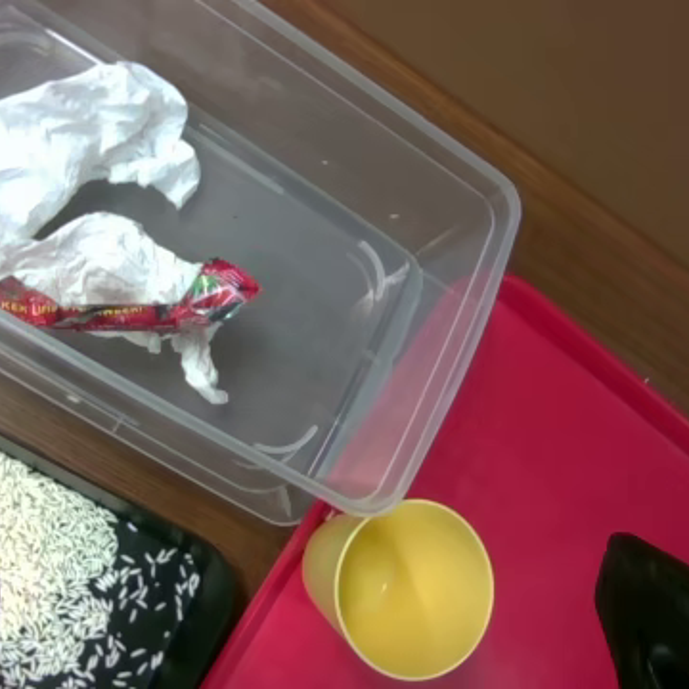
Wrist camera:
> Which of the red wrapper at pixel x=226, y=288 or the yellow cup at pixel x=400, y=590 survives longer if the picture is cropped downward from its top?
the yellow cup
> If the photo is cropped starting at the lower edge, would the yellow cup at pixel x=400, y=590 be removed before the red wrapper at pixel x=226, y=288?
yes
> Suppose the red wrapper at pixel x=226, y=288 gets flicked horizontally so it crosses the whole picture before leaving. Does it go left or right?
right
